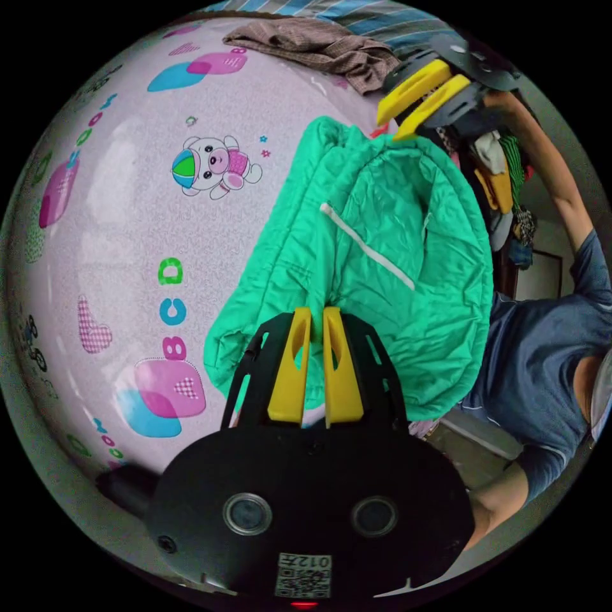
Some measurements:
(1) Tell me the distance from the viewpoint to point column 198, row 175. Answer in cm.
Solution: 16.5 centimetres
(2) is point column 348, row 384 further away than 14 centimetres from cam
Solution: No
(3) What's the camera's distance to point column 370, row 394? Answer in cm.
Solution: 6.8 centimetres
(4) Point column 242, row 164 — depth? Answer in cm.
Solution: 18.5 centimetres
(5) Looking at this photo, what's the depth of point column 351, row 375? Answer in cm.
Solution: 7.7 centimetres
